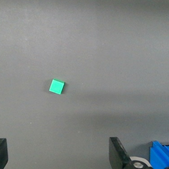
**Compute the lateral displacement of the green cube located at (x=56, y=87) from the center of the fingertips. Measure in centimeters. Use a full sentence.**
The off-center distance of the green cube located at (x=56, y=87) from the gripper centerline is 2.9cm left.

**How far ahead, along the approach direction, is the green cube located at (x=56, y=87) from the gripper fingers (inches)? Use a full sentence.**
In the pointing direction, the distance still to close between the jaws and the green cube located at (x=56, y=87) is 14.2in.

